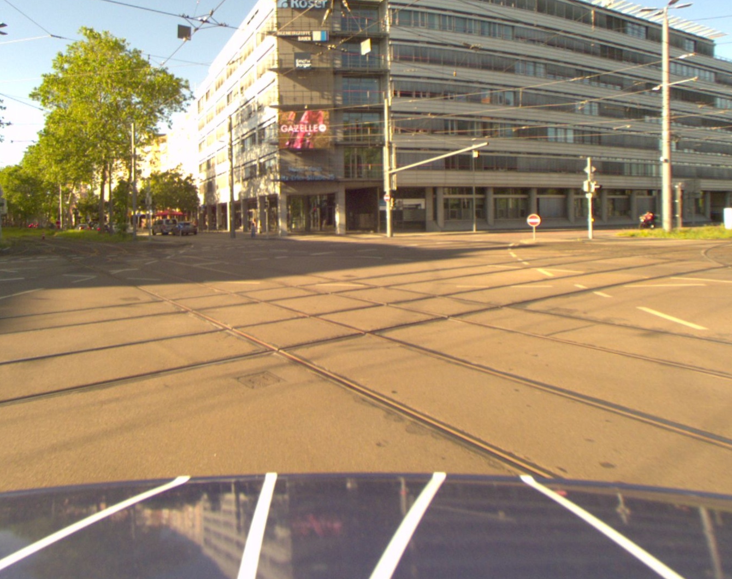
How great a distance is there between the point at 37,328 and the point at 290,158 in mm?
37745

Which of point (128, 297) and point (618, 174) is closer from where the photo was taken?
point (128, 297)

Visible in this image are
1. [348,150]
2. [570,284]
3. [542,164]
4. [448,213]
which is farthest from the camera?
[542,164]

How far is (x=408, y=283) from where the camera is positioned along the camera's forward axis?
13972 mm

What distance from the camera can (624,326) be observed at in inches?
353

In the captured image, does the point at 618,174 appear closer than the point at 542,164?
No

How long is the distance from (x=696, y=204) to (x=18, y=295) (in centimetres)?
7077

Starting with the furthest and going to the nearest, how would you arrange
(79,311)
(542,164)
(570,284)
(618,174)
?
(618,174) > (542,164) > (570,284) > (79,311)

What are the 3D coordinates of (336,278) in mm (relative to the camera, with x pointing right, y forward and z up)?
(-999, 15013, 369)

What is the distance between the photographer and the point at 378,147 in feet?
149

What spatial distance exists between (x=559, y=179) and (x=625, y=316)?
1940 inches

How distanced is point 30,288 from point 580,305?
1288 centimetres

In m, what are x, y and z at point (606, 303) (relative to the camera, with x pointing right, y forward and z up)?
(4.64, 11.25, -0.20)

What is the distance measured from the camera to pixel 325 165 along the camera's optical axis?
4383cm

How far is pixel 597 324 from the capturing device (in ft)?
29.8

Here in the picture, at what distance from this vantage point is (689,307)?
35.6 feet

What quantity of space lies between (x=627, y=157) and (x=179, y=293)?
2479 inches

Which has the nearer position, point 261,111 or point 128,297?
point 128,297

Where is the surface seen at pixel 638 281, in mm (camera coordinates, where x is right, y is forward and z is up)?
(6977, 14954, 324)

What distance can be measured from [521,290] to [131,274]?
11.4 m

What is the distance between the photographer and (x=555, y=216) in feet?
189

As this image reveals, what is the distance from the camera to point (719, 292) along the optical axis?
12950 millimetres

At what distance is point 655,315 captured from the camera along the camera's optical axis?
10.1 meters
